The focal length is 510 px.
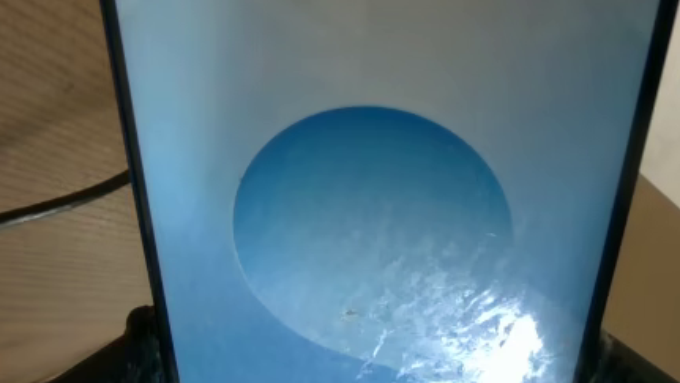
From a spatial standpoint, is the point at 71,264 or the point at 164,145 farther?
the point at 71,264

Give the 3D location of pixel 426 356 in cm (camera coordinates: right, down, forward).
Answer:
(1.5, 2.9, 8.9)

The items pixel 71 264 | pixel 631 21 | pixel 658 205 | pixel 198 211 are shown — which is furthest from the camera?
pixel 658 205

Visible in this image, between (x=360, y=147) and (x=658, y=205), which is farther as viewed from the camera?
(x=658, y=205)

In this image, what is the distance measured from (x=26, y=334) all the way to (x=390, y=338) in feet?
0.885

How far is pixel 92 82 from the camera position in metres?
0.184

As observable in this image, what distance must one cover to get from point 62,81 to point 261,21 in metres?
0.135

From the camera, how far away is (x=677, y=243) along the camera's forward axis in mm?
782

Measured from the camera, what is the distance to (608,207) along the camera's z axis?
0.240ft

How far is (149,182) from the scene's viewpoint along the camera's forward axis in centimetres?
8.2

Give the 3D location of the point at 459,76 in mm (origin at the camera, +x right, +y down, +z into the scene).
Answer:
(17, -16, 69)

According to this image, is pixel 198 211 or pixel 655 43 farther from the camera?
pixel 198 211

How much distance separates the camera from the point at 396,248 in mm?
81

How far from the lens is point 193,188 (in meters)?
0.081

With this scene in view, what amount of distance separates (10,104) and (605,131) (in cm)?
17.7

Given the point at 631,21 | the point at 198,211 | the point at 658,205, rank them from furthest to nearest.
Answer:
the point at 658,205 → the point at 198,211 → the point at 631,21

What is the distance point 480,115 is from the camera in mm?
71

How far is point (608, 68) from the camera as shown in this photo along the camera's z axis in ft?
0.214

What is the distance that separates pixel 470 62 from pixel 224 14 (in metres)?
0.034

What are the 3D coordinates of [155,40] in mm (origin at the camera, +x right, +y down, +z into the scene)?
(-25, -21, 72)

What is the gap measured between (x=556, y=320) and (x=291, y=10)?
63mm

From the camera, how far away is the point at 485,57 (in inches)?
2.66

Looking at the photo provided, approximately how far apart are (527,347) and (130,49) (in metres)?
0.077
